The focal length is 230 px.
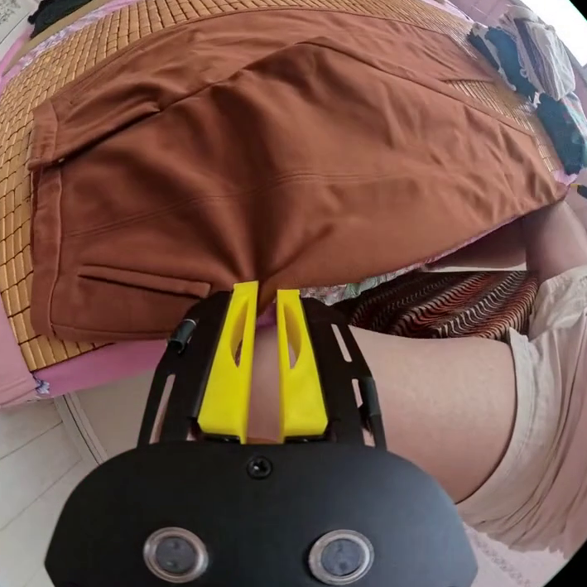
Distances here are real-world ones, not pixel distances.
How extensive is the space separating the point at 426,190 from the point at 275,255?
24.1 cm

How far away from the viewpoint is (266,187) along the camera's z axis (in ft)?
0.717

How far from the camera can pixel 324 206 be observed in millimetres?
236

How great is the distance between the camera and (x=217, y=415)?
0.206ft

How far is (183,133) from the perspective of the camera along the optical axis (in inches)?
7.93

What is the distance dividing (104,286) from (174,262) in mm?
87

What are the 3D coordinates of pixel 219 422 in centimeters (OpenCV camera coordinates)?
(-2.1, 3.9, 6.1)

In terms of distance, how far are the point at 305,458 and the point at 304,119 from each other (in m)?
0.314

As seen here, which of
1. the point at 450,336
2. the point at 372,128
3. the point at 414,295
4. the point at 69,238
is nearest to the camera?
the point at 69,238

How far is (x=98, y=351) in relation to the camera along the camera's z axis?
0.214 metres

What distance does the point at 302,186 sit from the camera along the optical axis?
0.745 feet

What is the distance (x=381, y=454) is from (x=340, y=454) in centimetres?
1.1

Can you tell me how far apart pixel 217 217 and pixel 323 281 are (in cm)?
12.5

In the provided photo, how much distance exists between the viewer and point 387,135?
27.1 centimetres

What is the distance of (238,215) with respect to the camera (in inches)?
8.51

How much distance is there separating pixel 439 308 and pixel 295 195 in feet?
1.307

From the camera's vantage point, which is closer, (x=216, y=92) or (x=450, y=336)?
(x=216, y=92)

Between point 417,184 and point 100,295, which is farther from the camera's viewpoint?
point 417,184

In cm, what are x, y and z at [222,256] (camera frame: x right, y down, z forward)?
(-6.8, -3.6, 21.6)

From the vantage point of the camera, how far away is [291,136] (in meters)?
0.227

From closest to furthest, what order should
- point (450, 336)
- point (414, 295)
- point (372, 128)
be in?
1. point (372, 128)
2. point (450, 336)
3. point (414, 295)

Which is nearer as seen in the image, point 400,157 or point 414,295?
point 400,157

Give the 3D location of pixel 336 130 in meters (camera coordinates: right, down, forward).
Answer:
(0.059, -0.204, 0.250)
